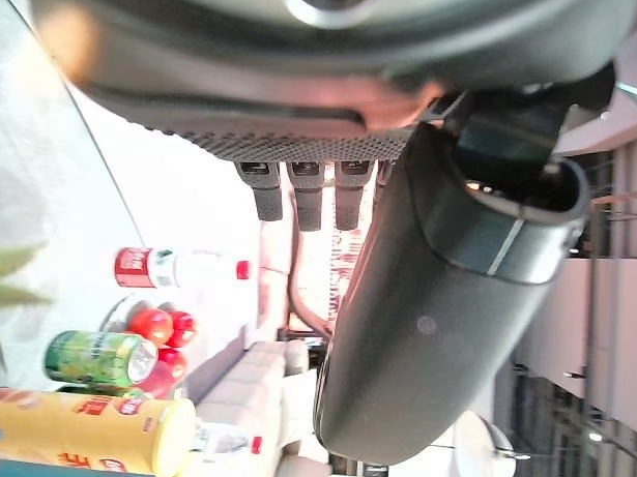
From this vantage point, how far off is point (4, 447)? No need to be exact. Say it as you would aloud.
twenty-seven centimetres
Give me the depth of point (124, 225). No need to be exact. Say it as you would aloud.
fifty centimetres
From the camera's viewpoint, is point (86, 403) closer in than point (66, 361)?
yes
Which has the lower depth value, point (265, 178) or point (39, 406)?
point (265, 178)
